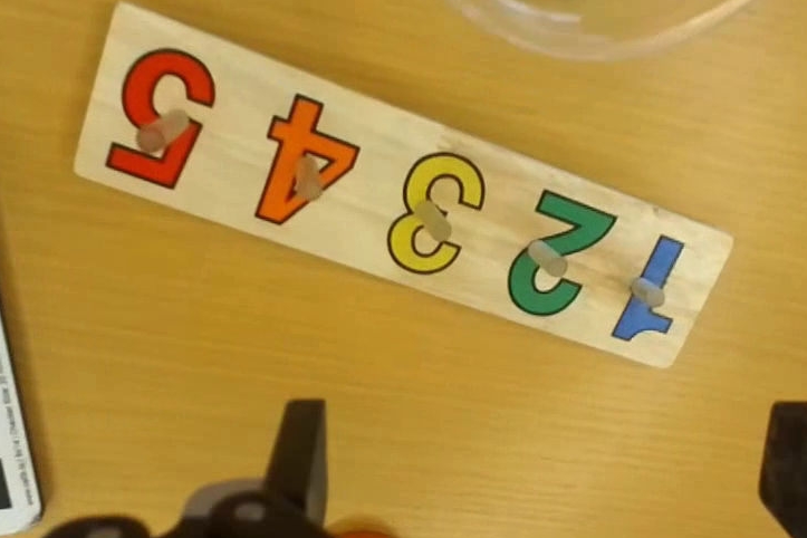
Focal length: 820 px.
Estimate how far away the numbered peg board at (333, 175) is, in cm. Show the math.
Real size ≈ 21.4 cm
Edge pixels: (94, 86), (699, 313)
Size in pixels = sqrt((699 - 94)^2 + (313 - 86)^2) = 646 px
Distance from the camera = focal length * real size / size in pixels = 820 * 21.4 / 646 = 27.2 cm
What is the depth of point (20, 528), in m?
0.29
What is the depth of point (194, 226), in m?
0.27
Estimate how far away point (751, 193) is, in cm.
29.2
